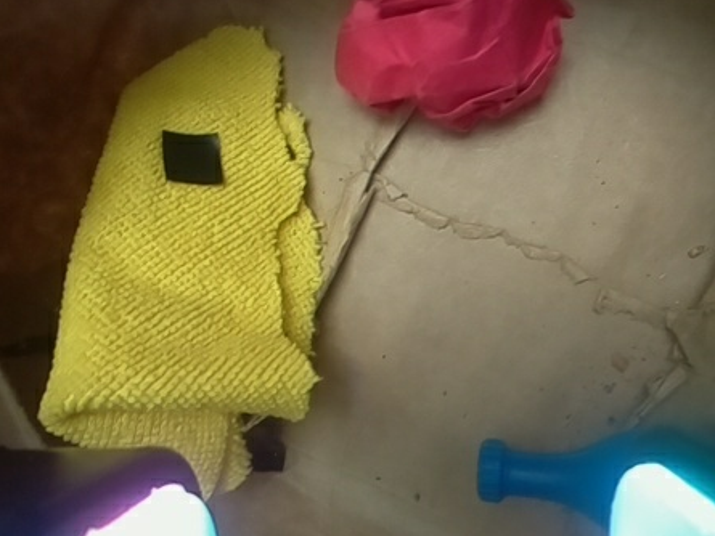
Between the spot at pixel 378,480 and the spot at pixel 584,2, the object deeper in the scene is the spot at pixel 378,480.
From where the picture was taken, the spot at pixel 196,416 is about 128 millimetres away.
By my estimate, the spot at pixel 534,464 is 142 millimetres from the camera.
The range from the camera to the spot at pixel 596,212 is 146 millimetres.
Subtracting the depth of the spot at pixel 702,40 from that of the spot at pixel 396,453 gives 39 millimetres.
